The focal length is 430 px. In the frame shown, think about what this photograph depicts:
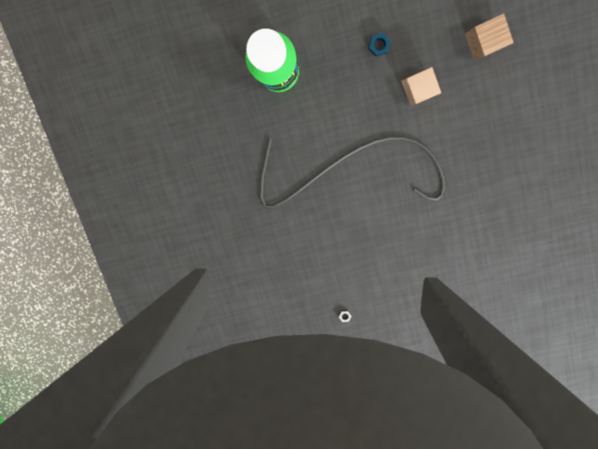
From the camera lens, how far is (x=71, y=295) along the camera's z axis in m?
1.341

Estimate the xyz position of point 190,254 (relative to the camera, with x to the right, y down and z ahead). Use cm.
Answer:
(-13.0, 3.6, 51.3)

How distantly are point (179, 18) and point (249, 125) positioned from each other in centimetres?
13.1

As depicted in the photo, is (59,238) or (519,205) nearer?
(519,205)

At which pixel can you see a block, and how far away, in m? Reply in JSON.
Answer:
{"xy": [420, 86], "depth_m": 0.438}

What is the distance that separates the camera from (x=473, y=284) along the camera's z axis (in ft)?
1.677

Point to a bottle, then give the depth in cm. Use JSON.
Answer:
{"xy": [272, 59], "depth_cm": 33.9}

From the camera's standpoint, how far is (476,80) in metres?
0.461

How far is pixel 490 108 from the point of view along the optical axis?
0.467 metres

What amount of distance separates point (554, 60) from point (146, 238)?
19.33 inches

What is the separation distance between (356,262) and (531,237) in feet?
0.663

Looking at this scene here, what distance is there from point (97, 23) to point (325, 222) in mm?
326

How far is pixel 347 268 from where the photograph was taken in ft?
1.678

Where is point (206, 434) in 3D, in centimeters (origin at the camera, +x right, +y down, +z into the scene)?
(-0.8, 1.9, 3.8)

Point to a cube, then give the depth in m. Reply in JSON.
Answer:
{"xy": [489, 36], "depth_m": 0.424}

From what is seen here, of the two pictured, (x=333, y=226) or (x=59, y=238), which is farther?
(x=59, y=238)

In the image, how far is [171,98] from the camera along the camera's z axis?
0.474 meters

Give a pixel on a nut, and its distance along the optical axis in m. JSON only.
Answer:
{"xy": [383, 39], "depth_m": 0.448}

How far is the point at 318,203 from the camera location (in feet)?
1.624

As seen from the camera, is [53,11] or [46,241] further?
[46,241]

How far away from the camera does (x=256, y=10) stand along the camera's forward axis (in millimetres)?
452
